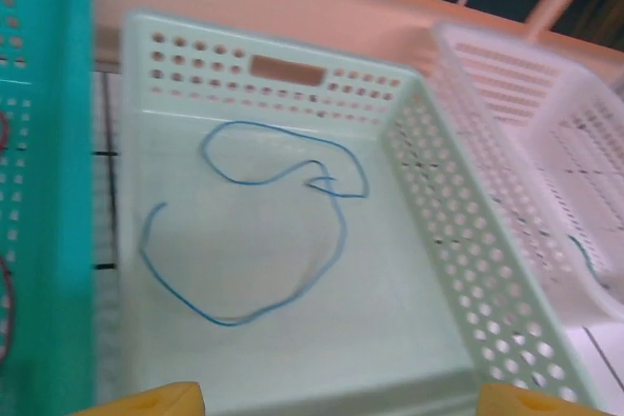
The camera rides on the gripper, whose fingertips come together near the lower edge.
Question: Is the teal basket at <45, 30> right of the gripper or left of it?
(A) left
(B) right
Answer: A

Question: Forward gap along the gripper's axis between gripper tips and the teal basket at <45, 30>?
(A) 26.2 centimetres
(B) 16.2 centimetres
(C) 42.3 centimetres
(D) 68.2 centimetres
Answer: A

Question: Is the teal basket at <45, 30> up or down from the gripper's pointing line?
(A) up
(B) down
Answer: A

